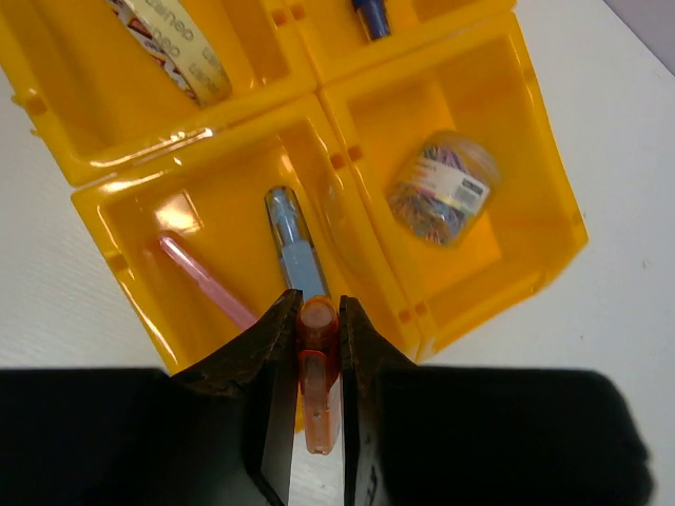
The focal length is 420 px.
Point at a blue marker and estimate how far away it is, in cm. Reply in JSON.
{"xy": [301, 268], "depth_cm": 26.7}
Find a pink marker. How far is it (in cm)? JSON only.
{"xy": [222, 297], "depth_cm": 25.1}
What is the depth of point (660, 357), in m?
0.376
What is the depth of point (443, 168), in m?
0.247
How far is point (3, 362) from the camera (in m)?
0.242
